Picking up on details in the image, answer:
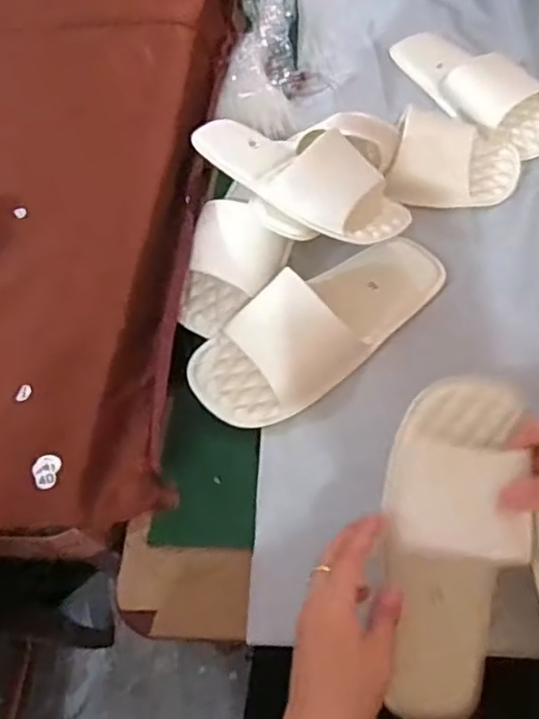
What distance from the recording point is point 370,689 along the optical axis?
381 millimetres

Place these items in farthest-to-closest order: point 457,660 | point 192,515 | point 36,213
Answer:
point 36,213
point 192,515
point 457,660

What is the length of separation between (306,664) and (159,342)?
0.902ft

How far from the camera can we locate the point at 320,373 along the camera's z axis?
1.897 ft

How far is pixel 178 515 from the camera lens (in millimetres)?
549

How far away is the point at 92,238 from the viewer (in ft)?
1.982

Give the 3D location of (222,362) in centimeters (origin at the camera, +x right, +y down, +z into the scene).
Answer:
(-4.3, 0.1, 60.6)

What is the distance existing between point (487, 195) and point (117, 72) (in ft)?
1.455

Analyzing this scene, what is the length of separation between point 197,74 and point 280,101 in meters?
0.107

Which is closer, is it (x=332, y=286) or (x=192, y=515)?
(x=192, y=515)

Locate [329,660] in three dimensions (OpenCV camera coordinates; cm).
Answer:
(3.7, 17.9, 38.7)

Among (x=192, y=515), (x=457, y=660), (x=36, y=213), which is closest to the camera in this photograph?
(x=457, y=660)

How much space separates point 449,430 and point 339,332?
0.158m

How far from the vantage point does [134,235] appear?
0.613 meters

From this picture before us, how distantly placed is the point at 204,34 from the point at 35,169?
28.6 centimetres

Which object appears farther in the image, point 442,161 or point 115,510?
point 442,161

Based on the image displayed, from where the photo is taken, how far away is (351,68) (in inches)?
32.68

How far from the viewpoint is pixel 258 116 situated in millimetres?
757

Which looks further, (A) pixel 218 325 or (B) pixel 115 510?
(A) pixel 218 325

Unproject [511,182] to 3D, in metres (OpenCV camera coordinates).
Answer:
(0.272, -0.199, 0.683)

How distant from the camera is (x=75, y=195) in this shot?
629 mm

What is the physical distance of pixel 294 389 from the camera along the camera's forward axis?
570 millimetres

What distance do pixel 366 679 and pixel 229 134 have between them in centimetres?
50.4
